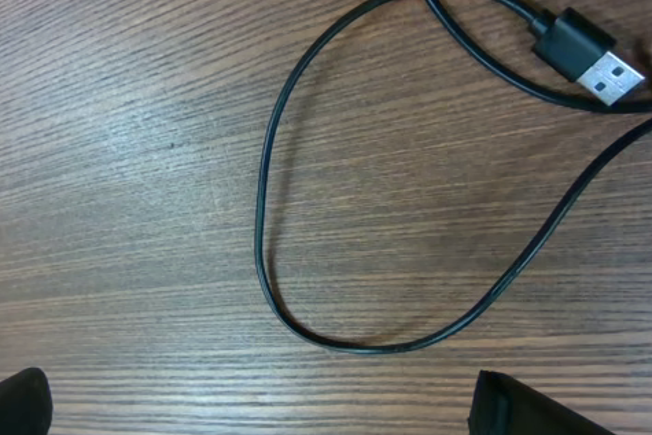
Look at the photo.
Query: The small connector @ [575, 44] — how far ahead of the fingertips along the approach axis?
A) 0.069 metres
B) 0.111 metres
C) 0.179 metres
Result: A)
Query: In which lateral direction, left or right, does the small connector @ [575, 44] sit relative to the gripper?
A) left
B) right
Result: B)
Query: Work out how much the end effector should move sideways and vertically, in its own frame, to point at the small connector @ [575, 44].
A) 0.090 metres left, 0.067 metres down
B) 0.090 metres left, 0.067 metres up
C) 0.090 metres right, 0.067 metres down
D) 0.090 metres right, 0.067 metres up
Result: D)
